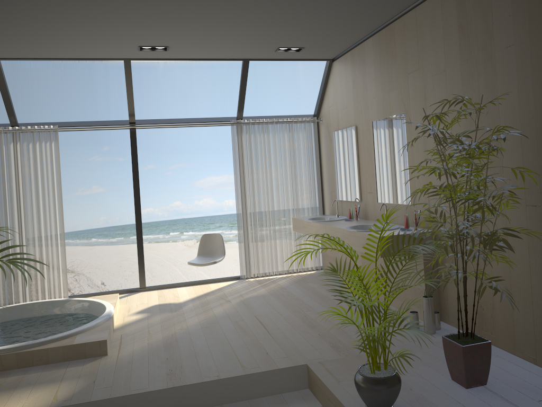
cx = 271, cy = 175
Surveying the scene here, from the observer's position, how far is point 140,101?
52.0ft

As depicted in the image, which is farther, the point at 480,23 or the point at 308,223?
the point at 308,223

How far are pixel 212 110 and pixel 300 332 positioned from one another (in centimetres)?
1307

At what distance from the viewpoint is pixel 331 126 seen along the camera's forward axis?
611 centimetres

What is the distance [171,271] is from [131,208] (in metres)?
2.53

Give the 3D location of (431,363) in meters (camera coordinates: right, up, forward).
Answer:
(1.08, -1.27, 3.16)

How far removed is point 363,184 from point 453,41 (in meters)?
2.05

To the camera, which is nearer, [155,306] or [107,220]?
[155,306]

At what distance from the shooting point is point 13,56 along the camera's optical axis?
193 inches

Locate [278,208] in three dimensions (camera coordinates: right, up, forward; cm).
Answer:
(10, -43, 625)

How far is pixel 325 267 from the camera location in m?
6.24

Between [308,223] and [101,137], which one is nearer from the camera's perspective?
[308,223]

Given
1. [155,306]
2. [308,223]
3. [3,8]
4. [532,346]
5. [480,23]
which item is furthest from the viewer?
[308,223]

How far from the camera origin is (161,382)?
10.3ft

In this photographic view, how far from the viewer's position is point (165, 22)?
417 cm

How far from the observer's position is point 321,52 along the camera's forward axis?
555 centimetres

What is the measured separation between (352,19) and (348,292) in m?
2.75

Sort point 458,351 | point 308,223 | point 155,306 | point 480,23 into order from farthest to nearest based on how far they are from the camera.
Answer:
point 308,223, point 155,306, point 480,23, point 458,351

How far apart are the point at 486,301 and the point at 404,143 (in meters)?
1.60

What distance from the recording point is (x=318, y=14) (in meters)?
4.20

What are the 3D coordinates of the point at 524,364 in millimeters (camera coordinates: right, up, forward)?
(1651, -1231, 3055)

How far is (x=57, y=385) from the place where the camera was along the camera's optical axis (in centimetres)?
320

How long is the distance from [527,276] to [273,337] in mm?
1969
